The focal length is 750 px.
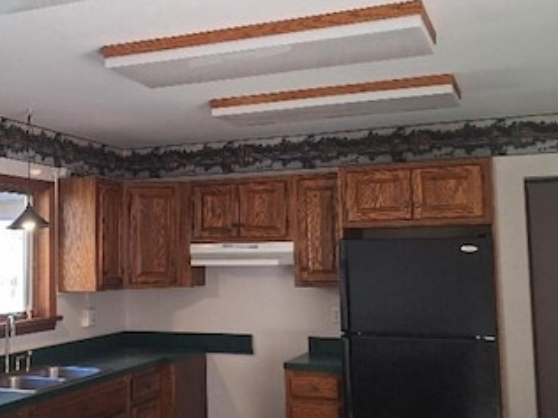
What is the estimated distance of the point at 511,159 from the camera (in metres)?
4.92

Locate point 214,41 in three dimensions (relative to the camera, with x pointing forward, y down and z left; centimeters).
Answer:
(281, -63, 24)

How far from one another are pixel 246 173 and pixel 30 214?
1992 millimetres

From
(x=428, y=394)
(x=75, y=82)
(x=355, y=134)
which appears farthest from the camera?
(x=355, y=134)

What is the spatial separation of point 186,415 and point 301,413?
87 centimetres

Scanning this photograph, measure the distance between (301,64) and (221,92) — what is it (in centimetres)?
82

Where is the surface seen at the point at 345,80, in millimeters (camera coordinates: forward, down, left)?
(3696, -622, -310)

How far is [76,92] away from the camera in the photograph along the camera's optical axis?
11.9 ft

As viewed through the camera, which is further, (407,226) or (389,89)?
(407,226)

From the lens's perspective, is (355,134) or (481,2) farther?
(355,134)

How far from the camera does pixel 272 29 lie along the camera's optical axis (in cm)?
277

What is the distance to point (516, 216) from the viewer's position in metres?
4.89

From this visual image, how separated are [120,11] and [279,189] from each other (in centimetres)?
270

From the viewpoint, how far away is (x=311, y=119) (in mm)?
4371

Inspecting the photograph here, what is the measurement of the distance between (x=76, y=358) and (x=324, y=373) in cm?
160

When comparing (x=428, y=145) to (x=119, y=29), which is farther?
(x=428, y=145)

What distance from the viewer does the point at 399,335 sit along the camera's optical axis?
175 inches

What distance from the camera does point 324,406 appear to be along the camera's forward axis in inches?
184

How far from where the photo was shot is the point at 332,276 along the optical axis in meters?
4.94

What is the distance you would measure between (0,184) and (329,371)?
2276 millimetres

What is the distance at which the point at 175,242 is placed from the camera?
207 inches

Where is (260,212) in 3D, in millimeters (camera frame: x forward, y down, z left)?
(5121, 23, 134)

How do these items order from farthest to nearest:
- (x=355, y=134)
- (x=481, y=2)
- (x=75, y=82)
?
(x=355, y=134) → (x=75, y=82) → (x=481, y=2)
